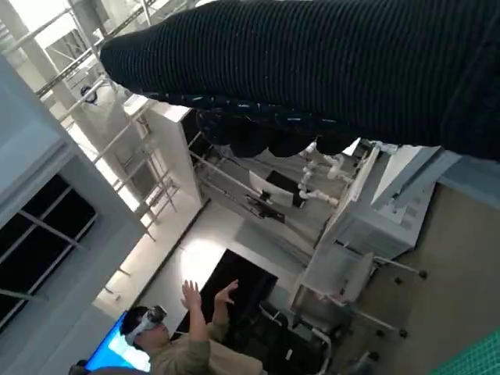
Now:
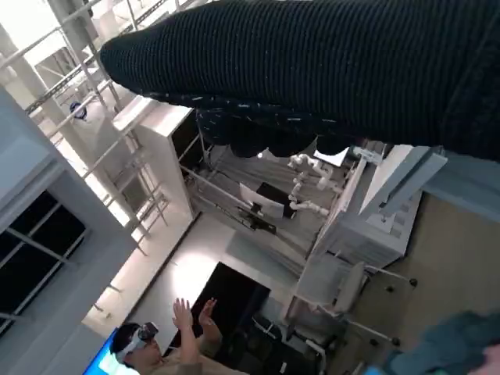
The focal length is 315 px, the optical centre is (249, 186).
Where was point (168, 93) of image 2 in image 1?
on the gripper
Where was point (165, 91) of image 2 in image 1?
on the gripper
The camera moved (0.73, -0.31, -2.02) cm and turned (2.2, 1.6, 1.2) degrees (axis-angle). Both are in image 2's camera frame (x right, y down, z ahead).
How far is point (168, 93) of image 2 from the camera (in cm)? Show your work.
In image 1: it moves with the camera, so can't triangulate
Depth ≈ 8.2 cm
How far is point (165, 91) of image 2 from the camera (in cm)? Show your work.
In image 1: it moves with the camera, so can't triangulate
Depth ≈ 8.1 cm
